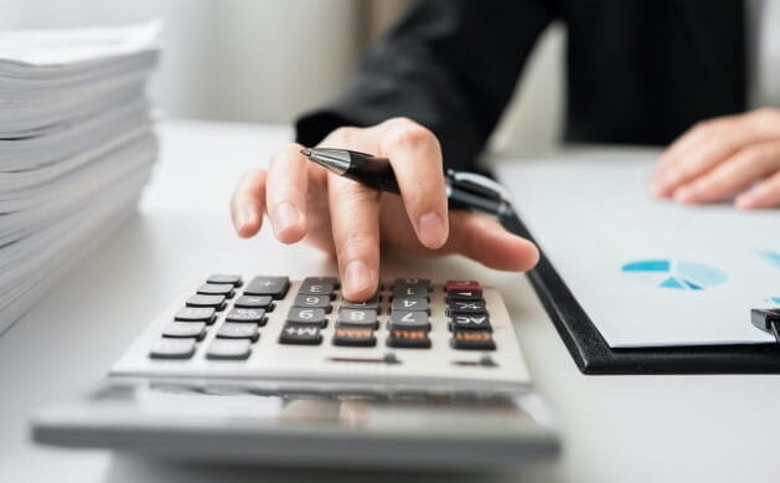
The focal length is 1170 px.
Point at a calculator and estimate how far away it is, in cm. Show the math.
Position in the image: (319, 379)
Endpoints: (36, 416), (527, 375)
Span in pixels = sqrt((527 - 36)^2 + (416 - 375)^2) = 493 px
Actual span ≈ 14.9 cm
Distance from the camera = focal length * actual span / span in pixels = 1170 * 14.9 / 493 = 35.4 cm
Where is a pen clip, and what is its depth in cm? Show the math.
Position in the image: (479, 185)
Endpoints: (447, 173), (511, 199)
Span in pixels = sqrt((511 - 447)^2 + (199 - 173)^2) = 69 px
Actual span ≈ 3.0 cm
Distance from the camera = focal length * actual span / span in pixels = 1170 * 3.0 / 69 = 50.9 cm
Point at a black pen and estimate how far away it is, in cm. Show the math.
Position in the image: (388, 183)
Endpoints: (301, 153), (510, 203)
Span in pixels = sqrt((510 - 301)^2 + (203 - 153)^2) = 215 px
Actual span ≈ 8.9 cm
Distance from the camera = focal length * actual span / span in pixels = 1170 * 8.9 / 215 = 48.4 cm
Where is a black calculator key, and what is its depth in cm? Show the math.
Position in the image: (473, 340)
Endpoints: (452, 339), (495, 343)
Span in pixels = sqrt((495 - 452)^2 + (343 - 339)^2) = 43 px
Actual span ≈ 1.4 cm
Distance from the camera = focal length * actual span / span in pixels = 1170 * 1.4 / 43 = 38.1 cm
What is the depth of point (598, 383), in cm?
39.3
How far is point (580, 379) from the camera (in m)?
0.40
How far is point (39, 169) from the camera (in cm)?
44.3
